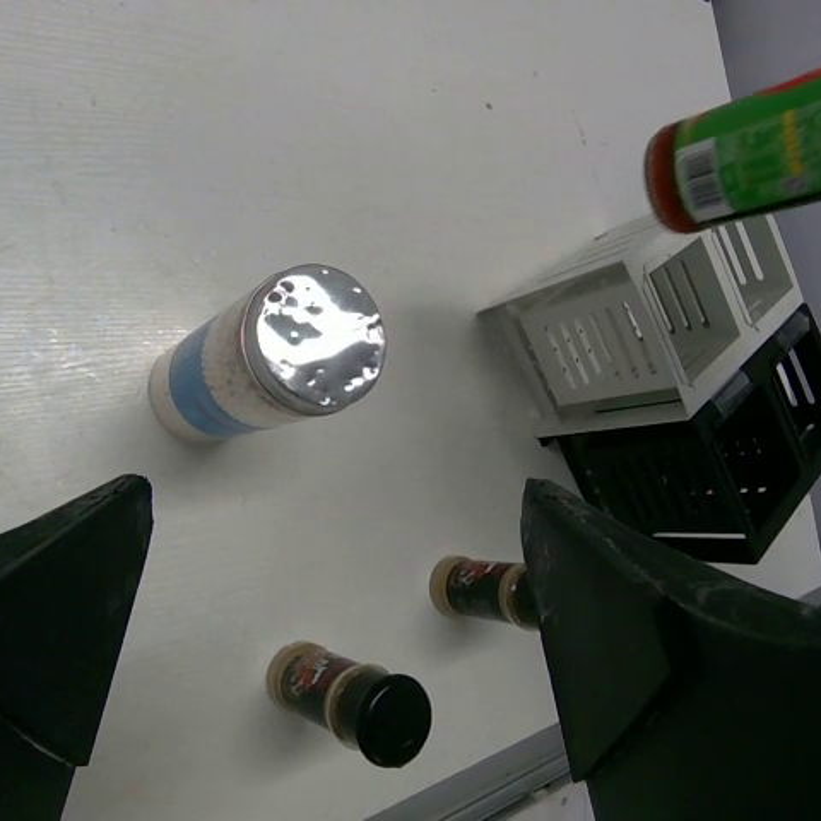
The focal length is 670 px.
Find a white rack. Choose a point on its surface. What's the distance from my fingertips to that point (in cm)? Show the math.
Where the fingertips would meet: pixel (332, 492), depth ≈ 14.9 cm
White rack: pixel (630, 334), depth ≈ 42.2 cm
Forward = object depth - fingertip depth = 42.2 - 14.9 = 27.3 cm
Right of the fingertips ≈ 17.8 cm
Down from the fingertips ≈ -6.9 cm
Total distance = sqrt(forward^2 + right^2 + down^2) = sqrt(27.3^2 + 17.8^2 + (-6.9)^2) = 33.3 cm
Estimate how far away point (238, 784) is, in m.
0.369
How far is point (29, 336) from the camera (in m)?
0.342
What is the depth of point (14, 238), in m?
0.344
